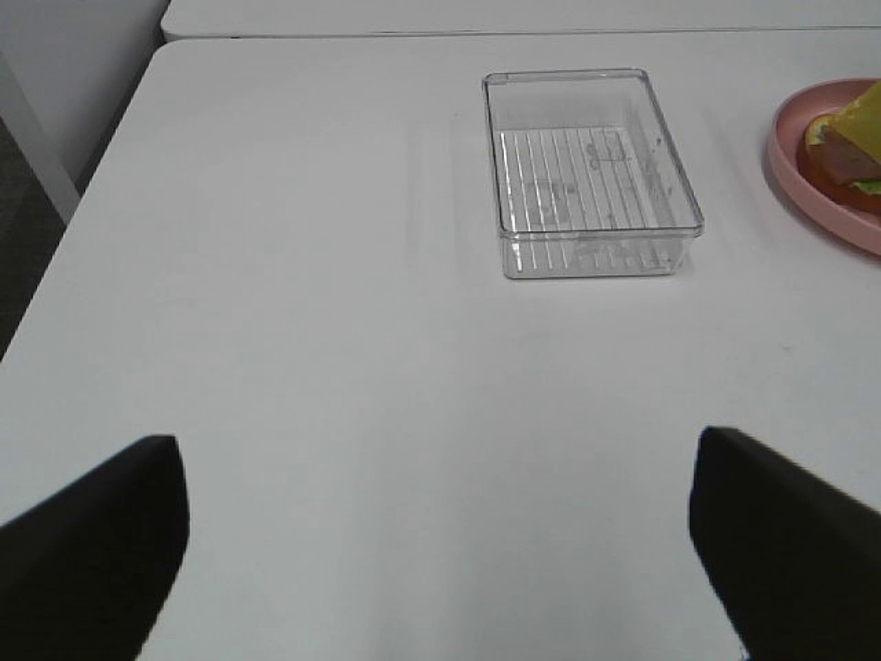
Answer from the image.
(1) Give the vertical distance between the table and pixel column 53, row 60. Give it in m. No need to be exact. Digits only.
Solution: 0.05
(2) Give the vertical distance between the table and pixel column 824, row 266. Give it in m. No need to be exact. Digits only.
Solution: 0.00
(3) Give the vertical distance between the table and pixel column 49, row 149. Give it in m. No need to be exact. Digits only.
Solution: 0.00
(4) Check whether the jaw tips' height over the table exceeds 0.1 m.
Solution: Yes
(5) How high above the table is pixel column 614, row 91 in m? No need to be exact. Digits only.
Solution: 0.03
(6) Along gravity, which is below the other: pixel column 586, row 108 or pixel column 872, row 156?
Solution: pixel column 586, row 108
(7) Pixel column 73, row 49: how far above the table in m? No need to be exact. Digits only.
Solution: 0.05
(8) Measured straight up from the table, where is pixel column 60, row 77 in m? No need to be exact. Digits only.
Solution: 0.04
